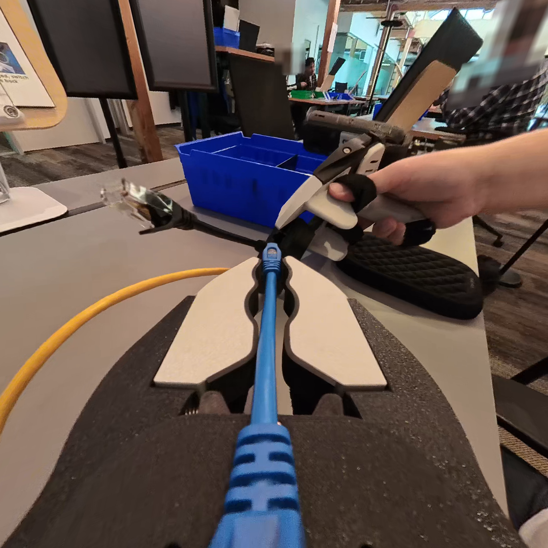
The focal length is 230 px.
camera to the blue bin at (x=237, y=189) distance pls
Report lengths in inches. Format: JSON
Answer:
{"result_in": 14.5}
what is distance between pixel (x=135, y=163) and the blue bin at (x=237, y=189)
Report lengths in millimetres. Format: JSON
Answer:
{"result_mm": 3118}
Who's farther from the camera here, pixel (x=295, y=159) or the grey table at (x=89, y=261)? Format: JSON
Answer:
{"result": "pixel (x=295, y=159)"}
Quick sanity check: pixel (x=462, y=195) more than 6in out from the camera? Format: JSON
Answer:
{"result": true}
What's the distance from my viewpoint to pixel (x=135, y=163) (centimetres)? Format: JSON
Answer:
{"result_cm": 276.1}
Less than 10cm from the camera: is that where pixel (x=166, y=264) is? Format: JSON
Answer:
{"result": false}
